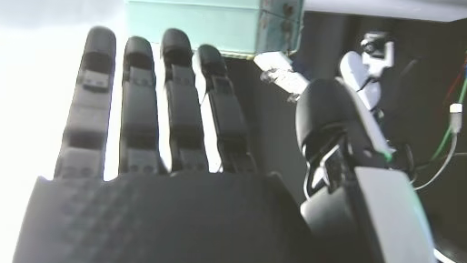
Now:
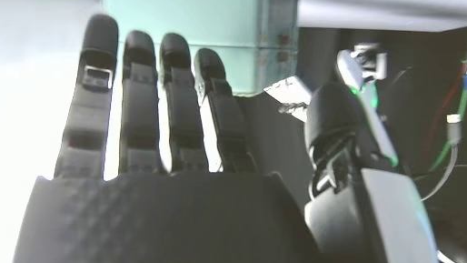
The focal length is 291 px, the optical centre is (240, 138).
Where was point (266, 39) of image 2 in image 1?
[269, 3]
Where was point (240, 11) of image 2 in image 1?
out of view
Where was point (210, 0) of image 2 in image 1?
out of view
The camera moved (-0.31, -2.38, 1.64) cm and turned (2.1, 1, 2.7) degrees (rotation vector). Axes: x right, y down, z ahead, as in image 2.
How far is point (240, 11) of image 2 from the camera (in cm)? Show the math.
In image 1: out of view, so can't triangulate
Depth by eye ≈ 18.2 cm
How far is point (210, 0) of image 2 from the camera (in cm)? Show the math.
In image 1: out of view, so can't triangulate
Depth by eye ≈ 18.7 cm
